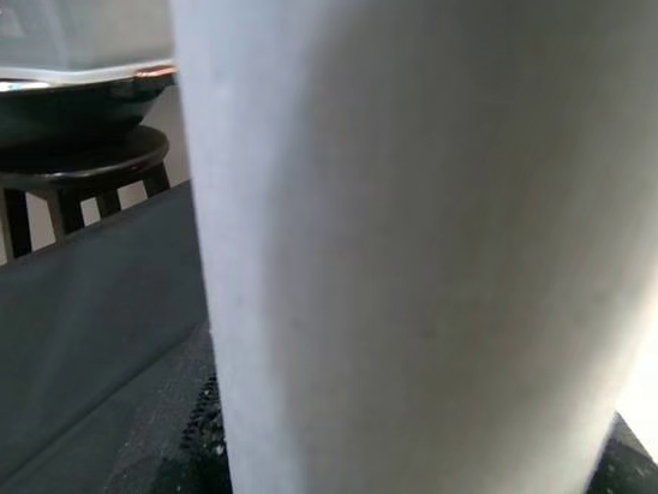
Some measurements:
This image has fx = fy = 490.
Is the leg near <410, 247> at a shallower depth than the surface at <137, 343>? Yep.
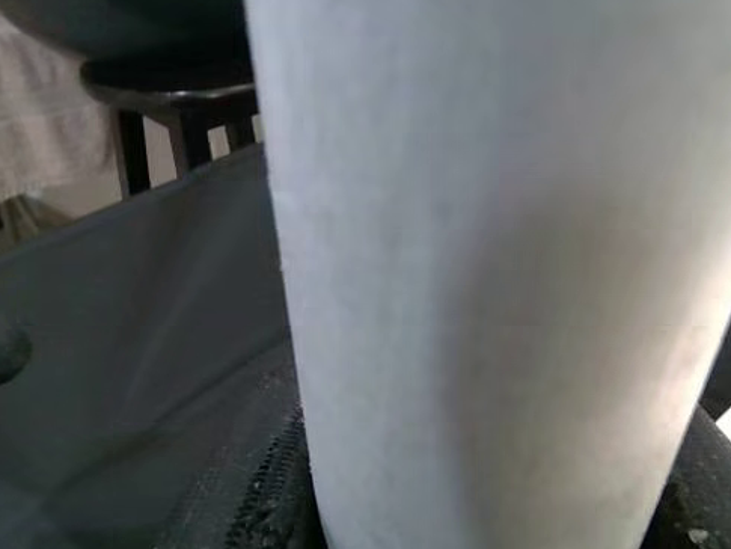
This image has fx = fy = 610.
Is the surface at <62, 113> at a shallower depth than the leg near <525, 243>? Nope.
